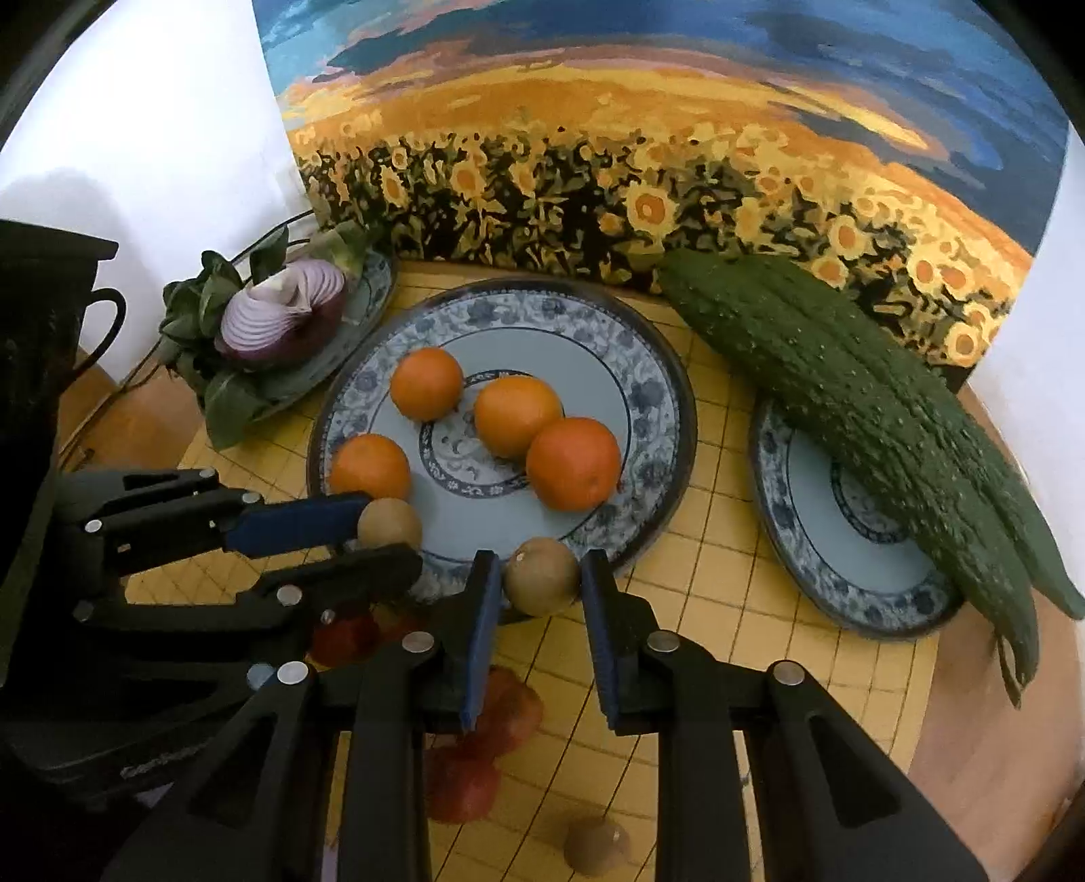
Which of the blue patterned plate @ (612, 368) and the orange @ (574, 461) is at the greater distance from the camera? Reply in plain English.
Answer:
The blue patterned plate sits farther back.
Grasp planning: width of the orange @ (574, 461)? Reply in plain English.
Answer:
The orange @ (574, 461): about 3.4cm.
Can you measure the orange @ (574, 461) to the blue patterned plate @ (612, 368)? Reply in plain English.
Answer:
approx 7.0cm
